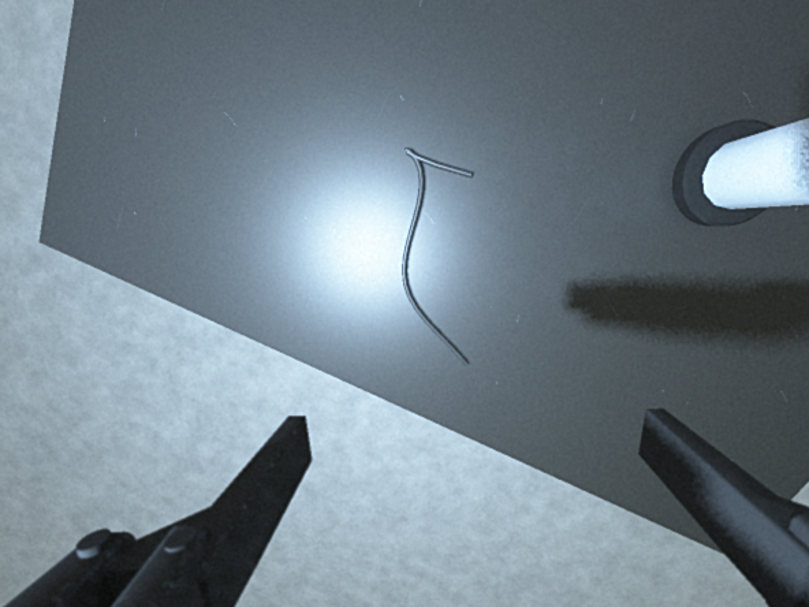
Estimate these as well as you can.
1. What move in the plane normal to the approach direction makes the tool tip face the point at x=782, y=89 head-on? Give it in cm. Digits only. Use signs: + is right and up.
[29.6, 17.3]
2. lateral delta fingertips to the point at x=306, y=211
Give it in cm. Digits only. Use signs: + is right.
-14.7
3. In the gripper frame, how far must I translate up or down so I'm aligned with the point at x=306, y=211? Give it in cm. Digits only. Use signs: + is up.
7.1
